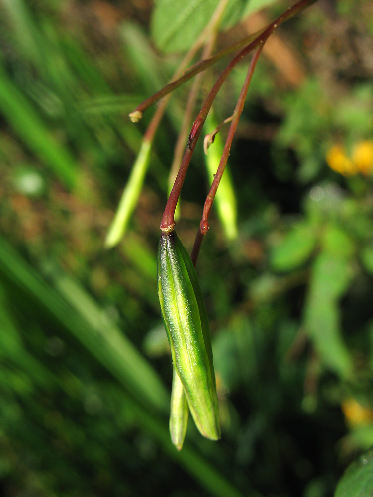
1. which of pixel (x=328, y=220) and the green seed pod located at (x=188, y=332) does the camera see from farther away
pixel (x=328, y=220)
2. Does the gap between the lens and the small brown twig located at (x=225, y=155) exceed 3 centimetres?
yep
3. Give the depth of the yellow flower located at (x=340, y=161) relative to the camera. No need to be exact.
16 centimetres
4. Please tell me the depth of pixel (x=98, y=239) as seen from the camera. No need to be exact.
20 centimetres
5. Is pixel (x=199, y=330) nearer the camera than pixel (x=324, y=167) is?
yep
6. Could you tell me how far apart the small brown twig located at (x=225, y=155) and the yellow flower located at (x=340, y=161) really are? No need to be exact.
9 centimetres
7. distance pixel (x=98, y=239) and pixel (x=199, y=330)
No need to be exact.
12 centimetres
